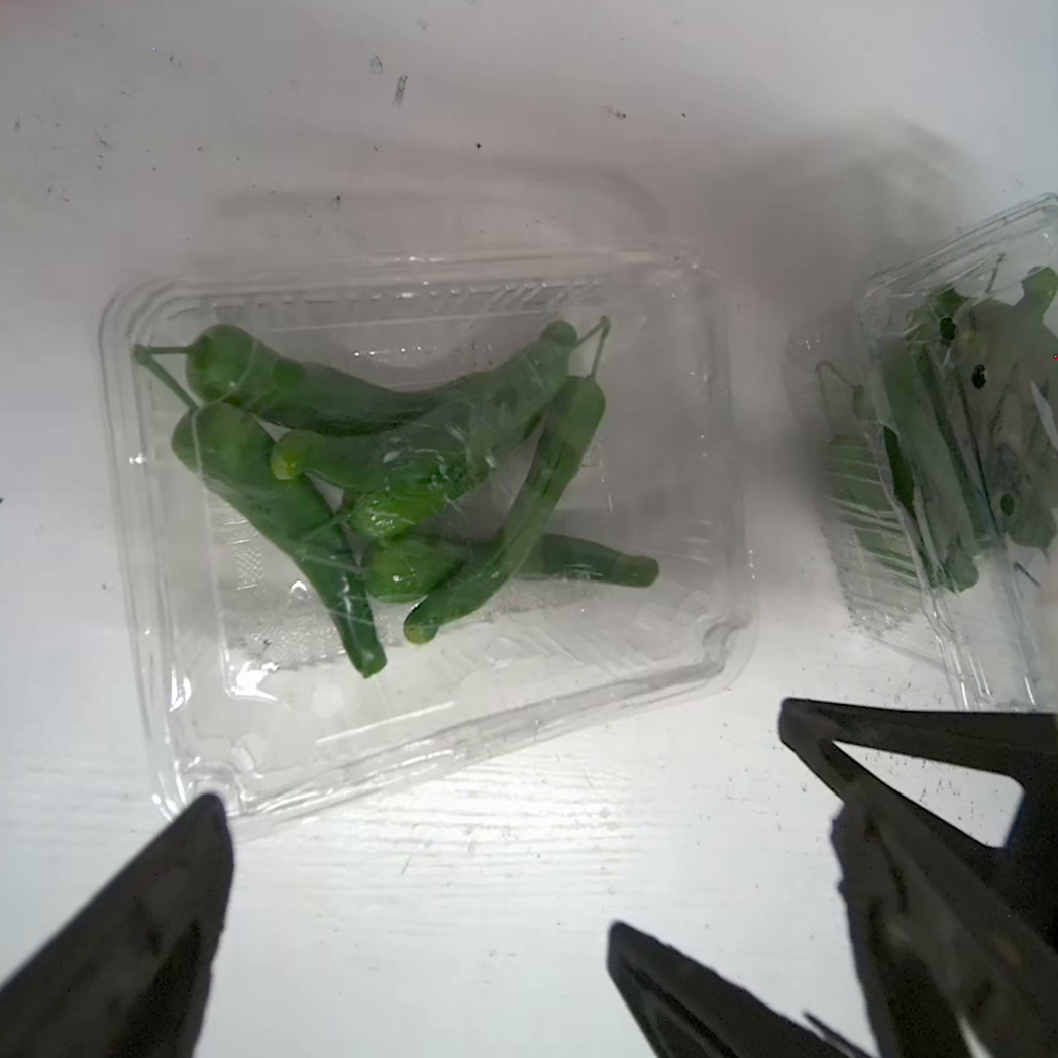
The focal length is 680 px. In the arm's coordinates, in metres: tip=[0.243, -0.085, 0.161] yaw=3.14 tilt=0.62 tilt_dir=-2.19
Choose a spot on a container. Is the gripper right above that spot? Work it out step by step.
Container: at (273, 727)
Going straight down, the gripper lands at: (370, 629)
Offset right in the picture ≈ -0.026 m
Offset up in the picture ≈ -0.034 m
Picture right, in the arm's axes = (cos(yaw), sin(yaw)) = (cos(3.14), sin(3.14)) = (-1.000, 0.002)
Picture up, in the arm's axes = (-sin(yaw), cos(yaw)) = (-0.002, -1.000)
Move = offset right · picture right + offset up · picture up = -0.026 · (-1.000, 0.002) + (-0.034) · (-0.002, -1.000) = (0.026, 0.034) m
New position = tip + move = (0.243, -0.085) + (0.026, 0.034) = (0.269, -0.051) m
Length of the move = √(0.026² + 0.034²) = 0.043 m
Lined up (within 0.02 m)? 0.043 ≥ 0.02, so no
